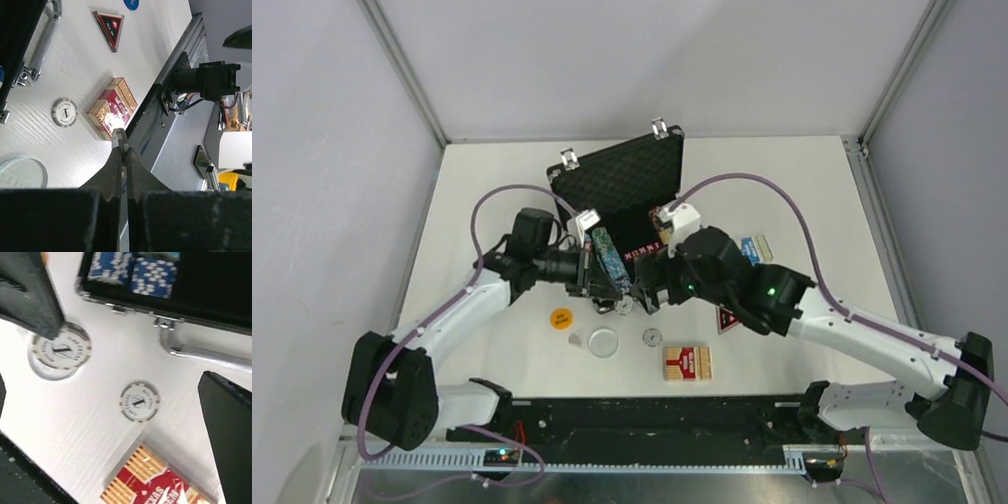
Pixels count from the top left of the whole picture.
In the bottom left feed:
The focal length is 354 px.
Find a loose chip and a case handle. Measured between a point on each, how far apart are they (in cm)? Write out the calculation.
Loose chip: at (140, 401), depth ≈ 35.8 cm
Case handle: at (217, 356), depth ≈ 34.0 cm
Gap in the image plane ≈ 8.7 cm
Depth gap = 35.8 - 34.0 = 1.8 cm
Straight-line distance = √(gap in the image plane² + depth gap²) = √(8.7² + 1.8²) = 8.9 cm
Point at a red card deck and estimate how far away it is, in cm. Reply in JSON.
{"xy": [158, 500], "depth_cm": 32.5}
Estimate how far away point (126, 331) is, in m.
0.372
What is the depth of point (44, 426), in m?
0.380
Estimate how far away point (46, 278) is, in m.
0.211
